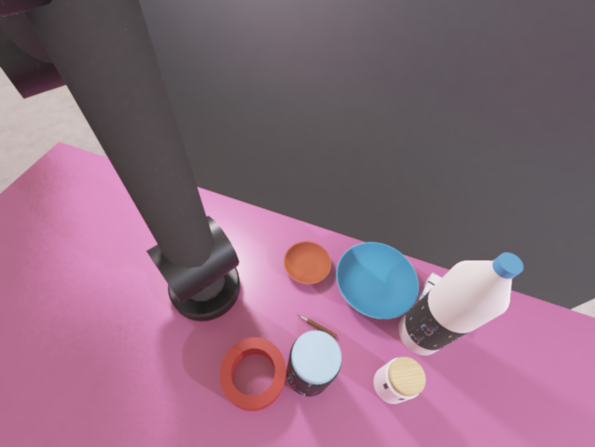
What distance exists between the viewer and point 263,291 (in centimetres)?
70.5

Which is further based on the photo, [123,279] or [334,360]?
[123,279]

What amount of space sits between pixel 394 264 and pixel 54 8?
682 millimetres

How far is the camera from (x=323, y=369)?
0.50 meters

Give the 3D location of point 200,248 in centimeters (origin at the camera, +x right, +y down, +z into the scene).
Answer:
(-15.0, 3.8, 51.1)

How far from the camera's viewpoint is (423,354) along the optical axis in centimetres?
65.2

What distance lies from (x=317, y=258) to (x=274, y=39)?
566mm

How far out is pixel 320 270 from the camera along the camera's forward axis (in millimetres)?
733

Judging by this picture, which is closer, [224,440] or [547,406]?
[224,440]

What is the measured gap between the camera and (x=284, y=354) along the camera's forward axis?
63.6 cm

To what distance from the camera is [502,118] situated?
0.81 meters

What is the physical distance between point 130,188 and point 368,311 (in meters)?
0.50

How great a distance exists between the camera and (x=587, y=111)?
73.3cm

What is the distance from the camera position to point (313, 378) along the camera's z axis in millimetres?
488

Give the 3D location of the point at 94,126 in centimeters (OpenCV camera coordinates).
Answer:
(-19.4, -9.3, 31.7)

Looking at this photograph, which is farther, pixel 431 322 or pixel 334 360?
pixel 431 322

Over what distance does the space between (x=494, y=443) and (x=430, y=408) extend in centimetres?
11.6
